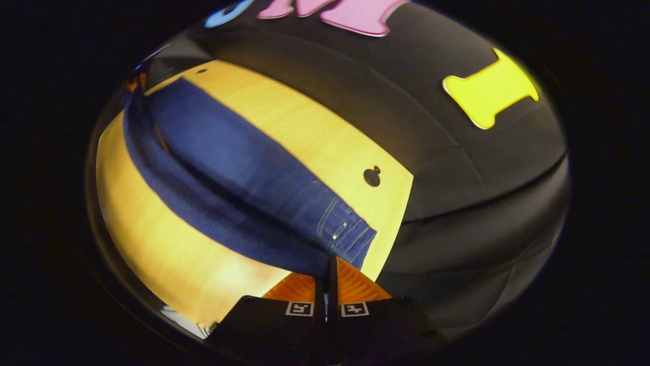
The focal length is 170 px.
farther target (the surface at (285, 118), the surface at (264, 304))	surface at (285, 118)
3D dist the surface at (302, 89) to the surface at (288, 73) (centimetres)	7.2
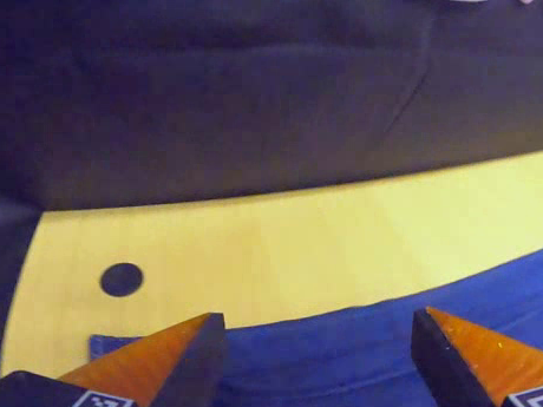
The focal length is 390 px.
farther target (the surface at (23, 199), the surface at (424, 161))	surface at (424, 161)
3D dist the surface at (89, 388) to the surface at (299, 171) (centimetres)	40.2
